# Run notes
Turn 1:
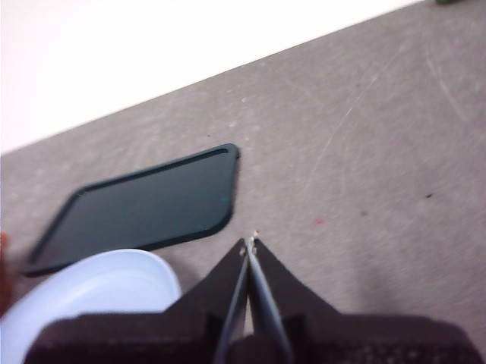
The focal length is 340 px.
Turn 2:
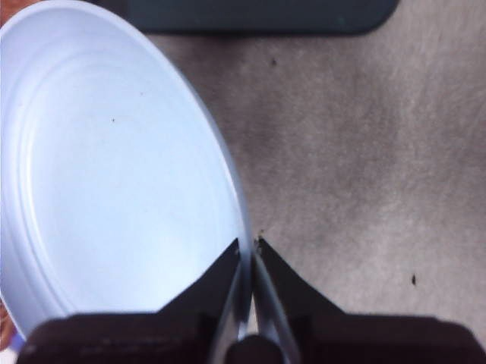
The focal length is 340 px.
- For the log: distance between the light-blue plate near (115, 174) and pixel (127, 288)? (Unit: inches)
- The distance is about 2.5 inches.
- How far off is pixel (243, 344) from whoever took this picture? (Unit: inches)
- 2.8 inches or so.
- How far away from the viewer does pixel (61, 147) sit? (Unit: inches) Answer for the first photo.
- Approximately 29.2 inches.
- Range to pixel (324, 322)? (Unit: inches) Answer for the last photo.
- It's 2.2 inches away.
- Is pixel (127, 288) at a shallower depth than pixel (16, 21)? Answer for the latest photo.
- no
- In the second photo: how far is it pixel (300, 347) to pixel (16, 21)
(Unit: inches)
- Just about 6.9 inches.
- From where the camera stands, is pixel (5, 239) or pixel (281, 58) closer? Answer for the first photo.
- Pixel (5, 239).
